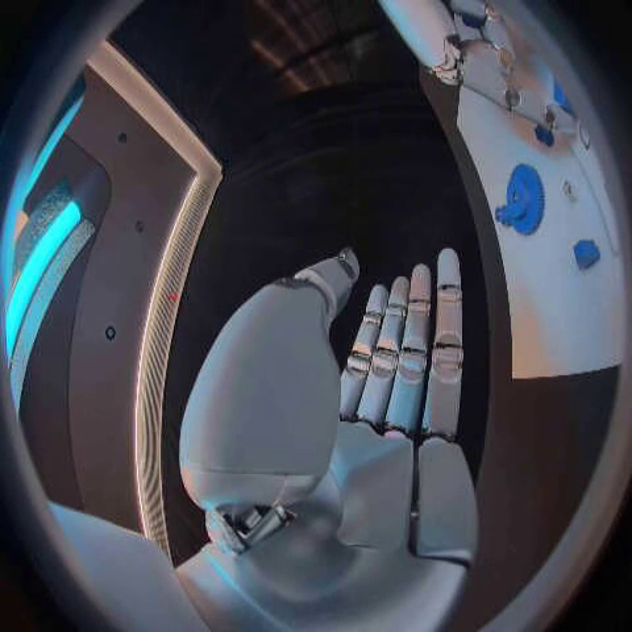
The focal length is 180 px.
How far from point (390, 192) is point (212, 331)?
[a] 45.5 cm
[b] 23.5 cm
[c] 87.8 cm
[c]
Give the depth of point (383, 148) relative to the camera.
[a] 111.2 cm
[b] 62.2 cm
[b]
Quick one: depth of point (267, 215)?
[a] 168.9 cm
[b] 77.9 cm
[b]
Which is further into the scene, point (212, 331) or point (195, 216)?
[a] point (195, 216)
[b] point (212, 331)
[a]
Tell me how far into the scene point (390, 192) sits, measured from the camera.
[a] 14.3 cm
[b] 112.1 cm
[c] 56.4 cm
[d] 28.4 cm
[c]
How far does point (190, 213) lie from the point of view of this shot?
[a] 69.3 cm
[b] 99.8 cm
[b]
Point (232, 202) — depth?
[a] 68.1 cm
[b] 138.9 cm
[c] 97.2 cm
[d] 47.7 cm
[c]
